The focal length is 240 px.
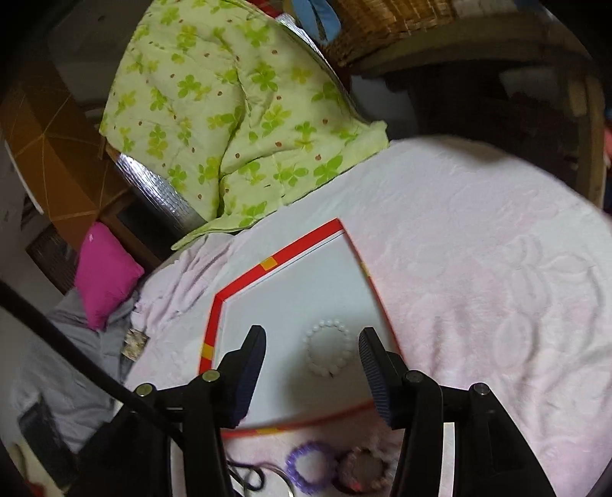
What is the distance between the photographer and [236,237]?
2.105ft

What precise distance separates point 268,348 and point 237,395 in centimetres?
22.6

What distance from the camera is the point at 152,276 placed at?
2.417 feet

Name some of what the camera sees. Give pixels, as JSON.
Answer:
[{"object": "pinkish bracelet", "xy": [363, 468]}, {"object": "white bead bracelet", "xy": [328, 351]}, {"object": "purple bracelet", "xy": [309, 468]}]

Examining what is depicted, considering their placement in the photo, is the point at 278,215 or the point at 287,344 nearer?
the point at 287,344

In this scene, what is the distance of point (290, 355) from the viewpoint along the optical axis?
0.263 metres

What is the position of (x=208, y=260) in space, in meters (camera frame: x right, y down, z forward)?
(-0.271, -0.023, 0.586)

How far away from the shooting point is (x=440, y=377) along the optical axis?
0.164 metres

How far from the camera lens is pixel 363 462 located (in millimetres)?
145

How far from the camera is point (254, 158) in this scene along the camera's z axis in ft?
2.375

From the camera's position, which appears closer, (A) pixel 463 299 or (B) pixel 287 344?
(A) pixel 463 299

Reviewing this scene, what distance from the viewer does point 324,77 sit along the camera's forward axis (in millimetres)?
609

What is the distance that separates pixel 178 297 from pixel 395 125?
3.299 feet

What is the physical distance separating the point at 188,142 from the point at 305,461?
37.89 inches

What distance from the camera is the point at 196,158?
0.734 metres

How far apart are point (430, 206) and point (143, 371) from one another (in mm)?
760

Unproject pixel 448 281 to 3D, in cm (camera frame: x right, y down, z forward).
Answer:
(14.7, 1.2, 22.0)

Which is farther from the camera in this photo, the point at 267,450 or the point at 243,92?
the point at 243,92
